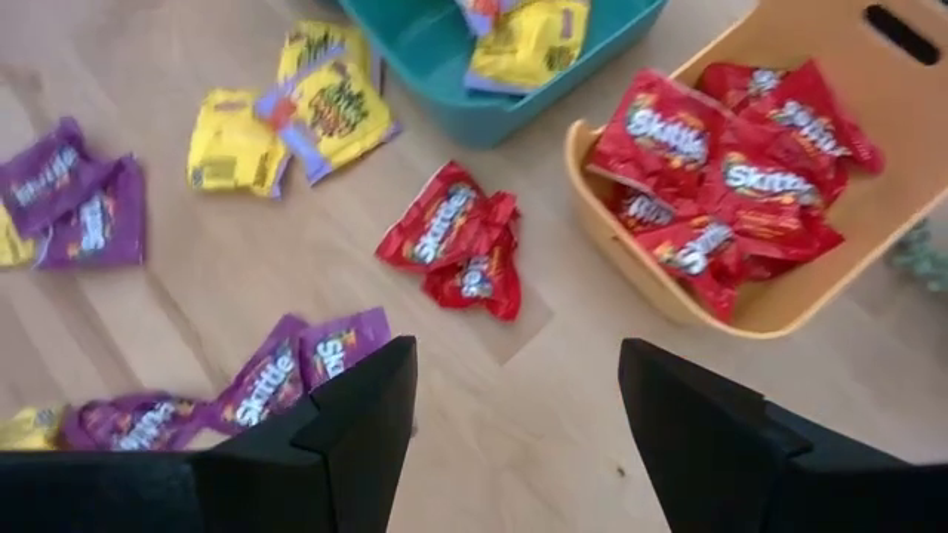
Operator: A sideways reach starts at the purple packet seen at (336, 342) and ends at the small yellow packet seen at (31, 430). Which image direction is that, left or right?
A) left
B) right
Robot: A
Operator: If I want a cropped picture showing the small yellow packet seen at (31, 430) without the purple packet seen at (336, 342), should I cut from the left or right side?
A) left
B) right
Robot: B
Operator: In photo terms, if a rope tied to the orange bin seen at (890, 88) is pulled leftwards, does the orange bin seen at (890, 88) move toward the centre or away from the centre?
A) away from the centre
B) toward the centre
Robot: B
